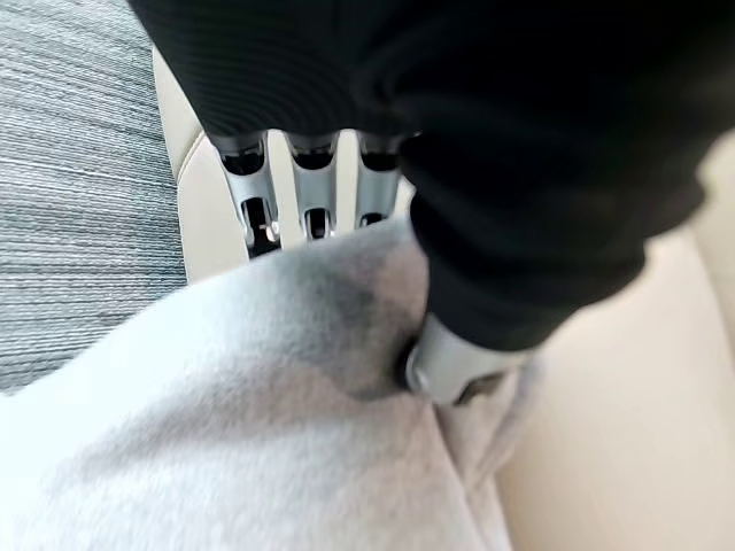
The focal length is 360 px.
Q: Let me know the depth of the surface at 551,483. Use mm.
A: 161 mm
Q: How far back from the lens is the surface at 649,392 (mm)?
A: 215 mm
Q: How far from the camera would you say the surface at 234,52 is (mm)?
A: 61 mm
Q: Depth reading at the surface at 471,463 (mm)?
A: 111 mm
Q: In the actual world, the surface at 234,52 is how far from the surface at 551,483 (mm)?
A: 191 mm
